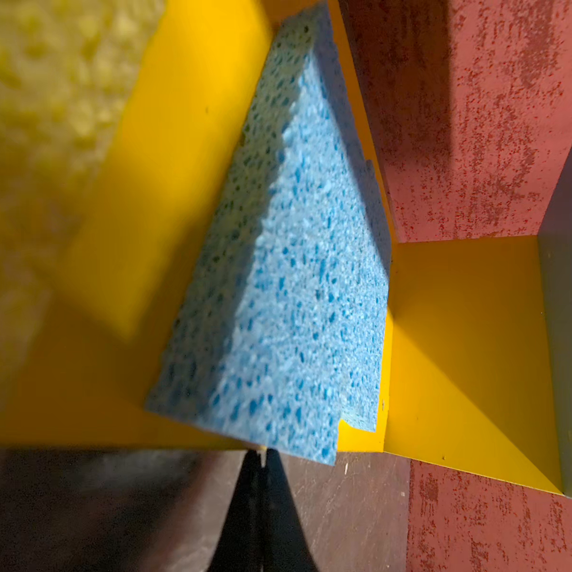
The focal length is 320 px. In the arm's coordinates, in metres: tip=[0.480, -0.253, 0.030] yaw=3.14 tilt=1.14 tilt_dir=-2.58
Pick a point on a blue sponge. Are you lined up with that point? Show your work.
Blue sponge: pixel (272, 356)
Where the gripper would land if it went straight down: (224, 455)
Error right in the picture ~ -0.017 m, after correcting for the viewing angle (in raw pixels, the point is right of the landing spot)
Error up in the picture ~ 0.033 m
Picture right, in the arm's axes = (cos(yaw), sin(yaw)) = (cos(3.14), sin(3.14)) = (-1.000, 0.002)
Picture up, in the arm's axes = (-sin(yaw), cos(yaw)) = (-0.002, -1.000)
Move = error right * picture right + error up * picture up = -0.017 * (-1.000, 0.002) + 0.033 * (-0.002, -1.000) = (0.017, -0.033) m
New position = tip + move = (0.480, -0.253) + (0.017, -0.033) = (0.497, -0.286) m
Distance to move = sqrt(0.017**2 + (-0.033)**2) = 0.037 m
Lined up (within 0.02 m)? 0.037 >= 0.02, so no
